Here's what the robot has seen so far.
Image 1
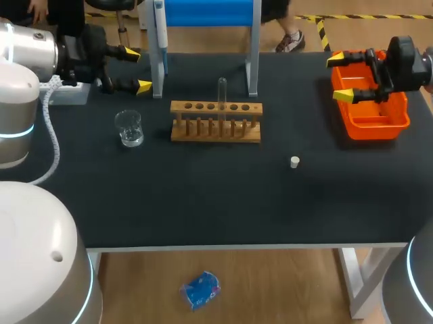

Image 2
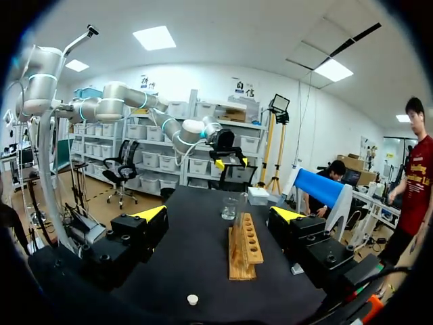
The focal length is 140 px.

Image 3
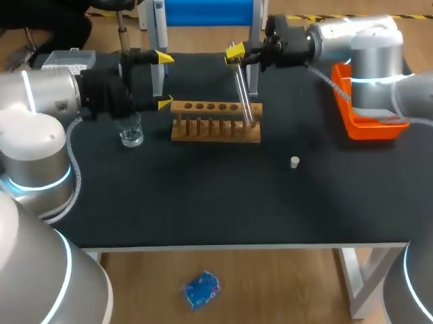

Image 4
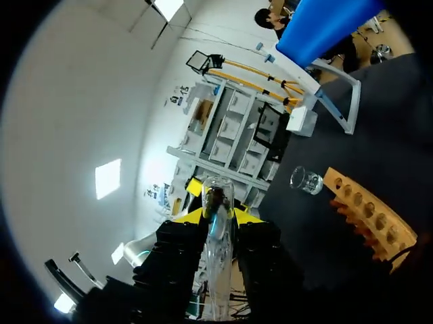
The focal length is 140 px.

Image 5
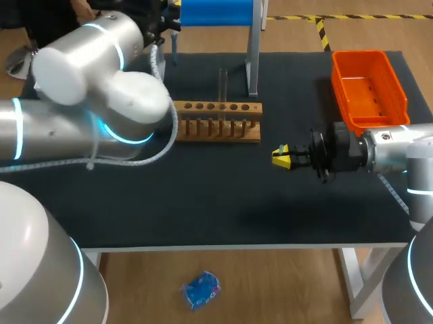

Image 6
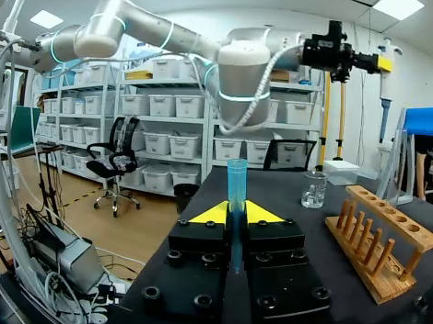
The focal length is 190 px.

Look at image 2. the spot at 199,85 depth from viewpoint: 2.44 m
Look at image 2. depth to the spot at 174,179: 2.25 m
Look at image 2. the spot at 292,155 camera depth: 2.55 m
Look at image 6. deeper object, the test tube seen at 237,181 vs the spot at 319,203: the spot at 319,203
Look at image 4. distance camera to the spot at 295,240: 0.32 m
